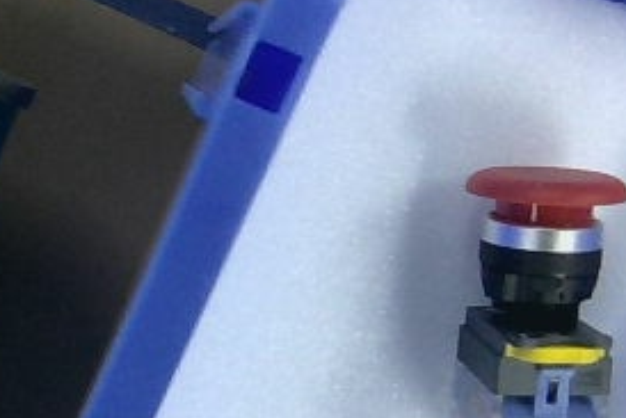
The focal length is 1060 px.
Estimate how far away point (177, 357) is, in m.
0.180
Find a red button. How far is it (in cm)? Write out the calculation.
Location: (533, 193)
Endpoints: (548, 167), (548, 224)
Apparent size = 224 - 167 = 57 px
True size: about 1.4 cm
Distance from the camera = focal length * true size / apparent size = 1060 * 1.4 / 57 = 26.0 cm
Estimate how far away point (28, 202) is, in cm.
31.3
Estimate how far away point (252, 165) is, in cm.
17.5
